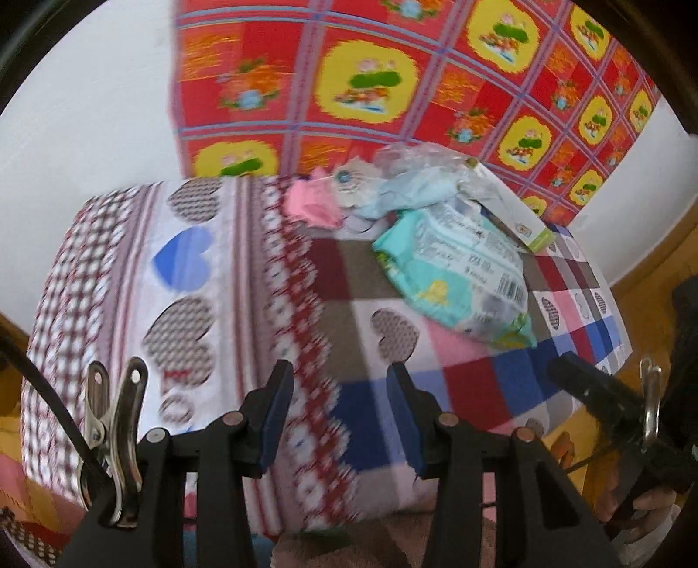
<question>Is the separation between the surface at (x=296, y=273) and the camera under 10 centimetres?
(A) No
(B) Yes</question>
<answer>A</answer>
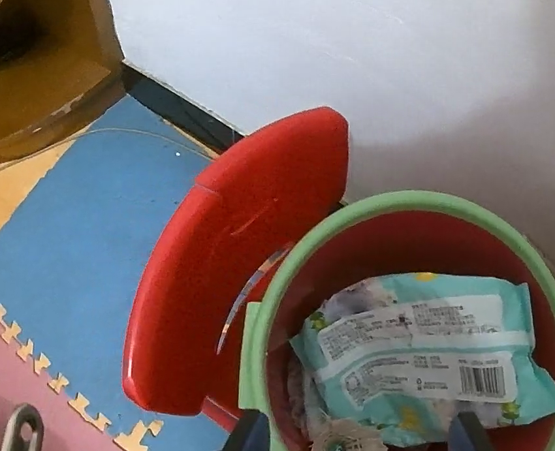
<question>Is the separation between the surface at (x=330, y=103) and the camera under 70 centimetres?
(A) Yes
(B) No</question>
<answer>A</answer>
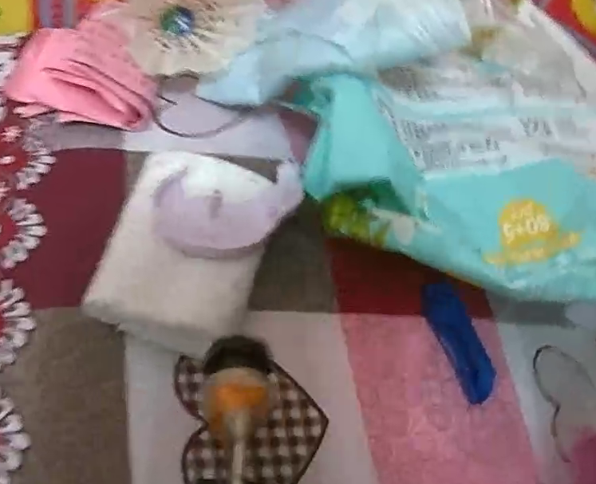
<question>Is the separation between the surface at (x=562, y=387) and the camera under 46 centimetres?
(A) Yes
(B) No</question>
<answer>A</answer>
